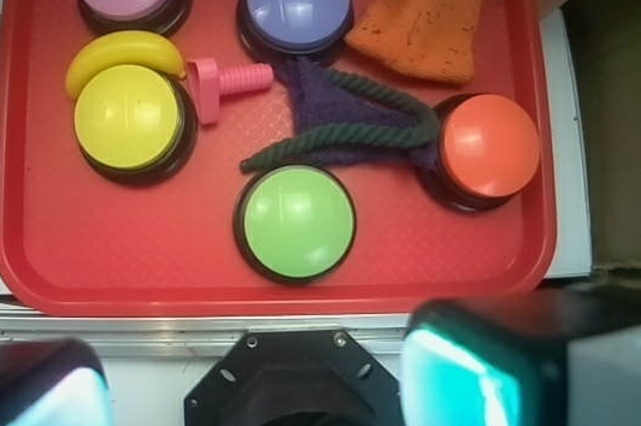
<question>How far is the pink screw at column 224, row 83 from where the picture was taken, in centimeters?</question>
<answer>approx. 27.8 cm</answer>
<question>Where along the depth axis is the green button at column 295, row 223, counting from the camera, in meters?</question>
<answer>approx. 0.264 m</answer>
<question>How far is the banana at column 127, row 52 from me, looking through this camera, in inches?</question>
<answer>approx. 10.8 in</answer>
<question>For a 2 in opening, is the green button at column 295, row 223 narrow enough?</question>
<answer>nope</answer>
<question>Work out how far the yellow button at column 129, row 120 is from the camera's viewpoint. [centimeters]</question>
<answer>approx. 27.0 cm</answer>
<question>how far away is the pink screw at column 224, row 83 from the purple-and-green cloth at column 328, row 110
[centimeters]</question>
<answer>approx. 7.6 cm</answer>
